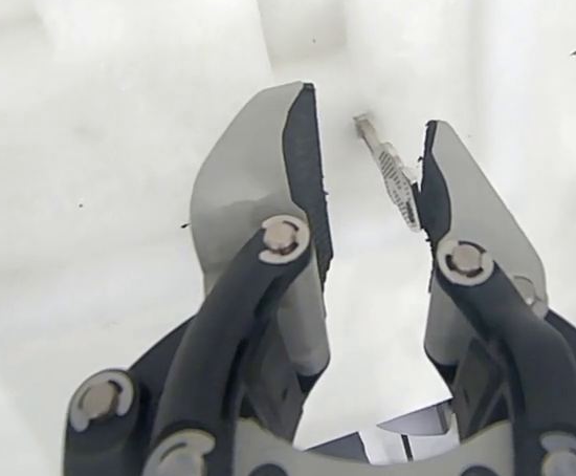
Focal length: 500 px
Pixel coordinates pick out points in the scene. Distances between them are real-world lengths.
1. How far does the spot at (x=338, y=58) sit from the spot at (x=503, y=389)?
11.6 cm
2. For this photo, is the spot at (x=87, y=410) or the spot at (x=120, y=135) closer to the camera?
The spot at (x=87, y=410)
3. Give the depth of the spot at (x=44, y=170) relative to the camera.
16.8 cm
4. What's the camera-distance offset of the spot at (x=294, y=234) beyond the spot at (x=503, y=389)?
2.3 cm
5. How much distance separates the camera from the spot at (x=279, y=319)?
8.8 cm
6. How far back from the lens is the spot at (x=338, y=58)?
15.6 cm
